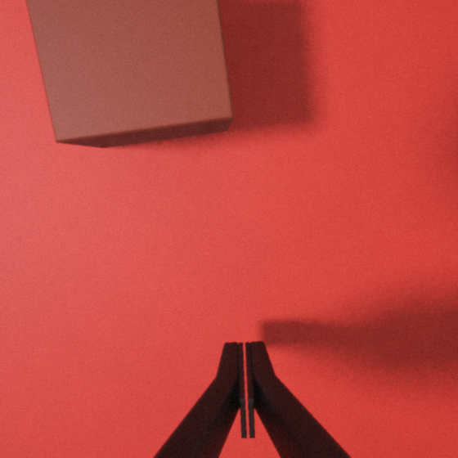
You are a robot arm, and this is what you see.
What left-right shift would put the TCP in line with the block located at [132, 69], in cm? 3 centimeters left.
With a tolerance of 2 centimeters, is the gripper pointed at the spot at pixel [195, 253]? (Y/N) N.
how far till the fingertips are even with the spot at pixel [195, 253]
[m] Approx. 0.02 meters.
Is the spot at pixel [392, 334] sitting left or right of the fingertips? Right.
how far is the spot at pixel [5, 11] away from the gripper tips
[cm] Approx. 15 centimeters.
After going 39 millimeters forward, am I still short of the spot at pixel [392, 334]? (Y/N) N.
